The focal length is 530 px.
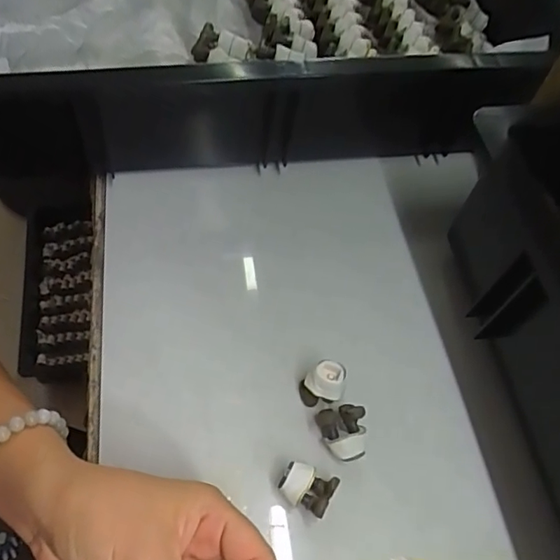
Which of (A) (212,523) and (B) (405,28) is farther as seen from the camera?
(B) (405,28)

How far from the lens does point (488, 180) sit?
37.3 centimetres

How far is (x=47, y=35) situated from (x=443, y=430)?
1.258 feet

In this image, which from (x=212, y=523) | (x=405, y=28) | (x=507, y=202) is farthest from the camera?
(x=405, y=28)

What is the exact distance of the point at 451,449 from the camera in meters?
0.33

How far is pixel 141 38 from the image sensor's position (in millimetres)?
426

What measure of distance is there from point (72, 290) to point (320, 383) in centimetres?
103.5

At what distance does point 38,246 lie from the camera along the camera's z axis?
1.25m

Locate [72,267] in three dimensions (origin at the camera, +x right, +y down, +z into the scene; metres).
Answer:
(-0.499, -0.030, 1.224)

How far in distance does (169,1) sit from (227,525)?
1.419ft

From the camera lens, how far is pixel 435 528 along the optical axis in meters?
0.29

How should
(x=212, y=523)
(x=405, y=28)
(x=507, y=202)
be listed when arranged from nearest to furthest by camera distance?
(x=212, y=523) → (x=507, y=202) → (x=405, y=28)

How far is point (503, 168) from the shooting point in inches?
14.50

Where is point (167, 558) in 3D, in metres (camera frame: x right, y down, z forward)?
(-0.047, 0.115, 0.209)

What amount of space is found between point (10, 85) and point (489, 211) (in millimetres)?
320

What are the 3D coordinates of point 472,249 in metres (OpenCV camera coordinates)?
(0.133, -0.020, 0.391)

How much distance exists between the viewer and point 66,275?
1218 mm

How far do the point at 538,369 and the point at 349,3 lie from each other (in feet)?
1.07

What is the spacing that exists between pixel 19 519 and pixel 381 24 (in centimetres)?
45.0

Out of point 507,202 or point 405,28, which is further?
point 405,28

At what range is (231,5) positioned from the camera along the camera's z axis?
0.49 meters

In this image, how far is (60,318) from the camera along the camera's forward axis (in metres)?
1.16
